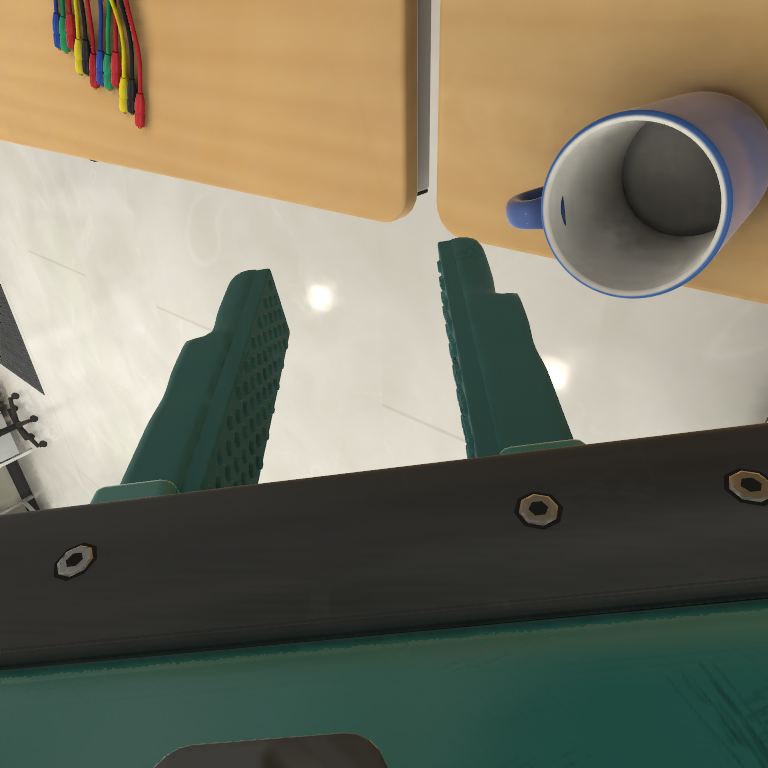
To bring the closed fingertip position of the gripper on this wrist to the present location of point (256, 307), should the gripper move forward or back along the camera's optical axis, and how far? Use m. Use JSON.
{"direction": "back", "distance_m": 0.019}

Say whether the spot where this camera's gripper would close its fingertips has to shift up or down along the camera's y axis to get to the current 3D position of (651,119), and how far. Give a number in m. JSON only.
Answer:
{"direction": "up", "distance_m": 0.080}

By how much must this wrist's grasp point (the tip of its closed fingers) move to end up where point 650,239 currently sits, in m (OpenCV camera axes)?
(0.152, -0.055, 0.171)

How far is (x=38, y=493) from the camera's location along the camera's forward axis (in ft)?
18.615

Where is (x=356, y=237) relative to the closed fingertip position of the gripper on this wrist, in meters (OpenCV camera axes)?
(-0.066, -0.358, 1.378)

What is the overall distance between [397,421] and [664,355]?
80.5cm

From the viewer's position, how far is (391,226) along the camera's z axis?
143.8 cm

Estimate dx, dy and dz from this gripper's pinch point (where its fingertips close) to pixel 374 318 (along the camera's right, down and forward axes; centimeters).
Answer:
(-2.0, -15.6, 146.6)

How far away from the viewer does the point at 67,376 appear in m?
3.555

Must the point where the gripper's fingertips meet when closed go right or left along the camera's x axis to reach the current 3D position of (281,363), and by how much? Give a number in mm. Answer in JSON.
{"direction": "left", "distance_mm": 19}

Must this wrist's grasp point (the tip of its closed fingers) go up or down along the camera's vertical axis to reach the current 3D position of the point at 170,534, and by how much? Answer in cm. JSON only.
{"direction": "down", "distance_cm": 4.1}

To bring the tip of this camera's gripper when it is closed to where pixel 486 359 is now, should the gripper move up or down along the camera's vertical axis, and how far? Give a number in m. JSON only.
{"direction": "down", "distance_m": 0.020}

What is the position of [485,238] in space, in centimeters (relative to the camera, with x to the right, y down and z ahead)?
(7.2, -10.3, 41.3)

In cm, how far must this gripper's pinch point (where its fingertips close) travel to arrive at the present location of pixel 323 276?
156.1

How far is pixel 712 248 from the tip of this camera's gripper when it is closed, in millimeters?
166

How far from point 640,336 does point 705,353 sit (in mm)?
119

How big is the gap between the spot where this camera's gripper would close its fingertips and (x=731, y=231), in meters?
0.180

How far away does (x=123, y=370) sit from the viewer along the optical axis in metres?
2.943

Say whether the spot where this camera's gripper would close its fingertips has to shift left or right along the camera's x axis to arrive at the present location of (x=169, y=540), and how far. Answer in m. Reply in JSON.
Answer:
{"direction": "left", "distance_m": 0.018}

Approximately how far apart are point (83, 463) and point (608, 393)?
3.956 meters
